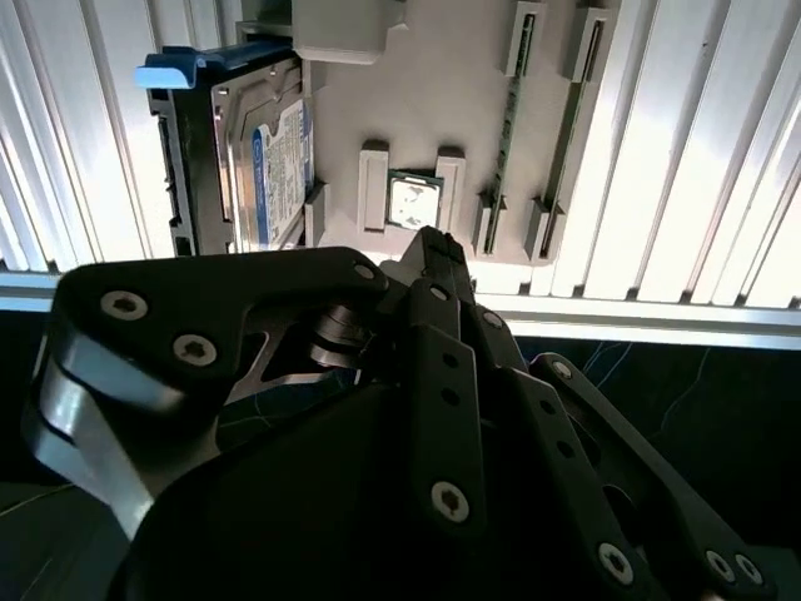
The processor chip at (414, 202) or the disk at (244, 150): which one is nearer the camera? Answer: the disk
Give me the width of the processor chip at (414, 202), please. Answer in cm. Answer: 3.3 centimeters
what depth is the holder at (427, 100) at
Answer in cm. Answer: 29.6 centimeters
Report the point-to-point distance between the processor chip at (414, 202) and the memory stick at (508, 125). Answer in cm. Answer: 7.4 centimeters
Tell me the distance from the viewpoint to the memory stick at (508, 125). Answer in cm. Answer: 28.5 centimeters
